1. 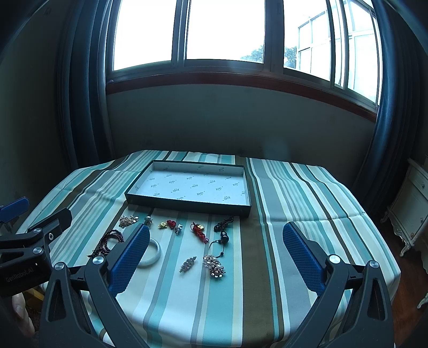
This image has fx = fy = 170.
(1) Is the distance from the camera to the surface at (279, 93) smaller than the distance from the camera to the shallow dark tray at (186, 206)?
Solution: No.
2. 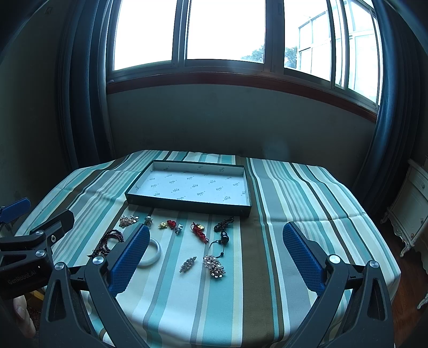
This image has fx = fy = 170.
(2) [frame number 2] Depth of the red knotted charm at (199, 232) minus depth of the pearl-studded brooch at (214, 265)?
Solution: Roughly 7.3 centimeters.
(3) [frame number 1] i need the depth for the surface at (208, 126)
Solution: Around 92.3 centimeters.
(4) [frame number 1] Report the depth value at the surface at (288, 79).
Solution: 77.9 centimeters, roughly.
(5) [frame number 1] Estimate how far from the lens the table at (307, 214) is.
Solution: It's roughly 40.0 centimeters from the lens.
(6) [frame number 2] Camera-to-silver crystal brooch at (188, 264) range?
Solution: That's 26.9 centimeters.
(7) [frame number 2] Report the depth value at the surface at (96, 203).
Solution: That's 39.3 centimeters.
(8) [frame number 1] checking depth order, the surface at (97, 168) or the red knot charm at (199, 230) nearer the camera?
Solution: Looks like the red knot charm at (199, 230).
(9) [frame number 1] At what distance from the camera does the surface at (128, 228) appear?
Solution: I'd say 33.8 centimeters.
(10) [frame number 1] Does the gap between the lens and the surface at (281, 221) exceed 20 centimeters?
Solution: Yes.
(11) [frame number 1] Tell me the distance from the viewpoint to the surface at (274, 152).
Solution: 97.9 centimeters from the camera.
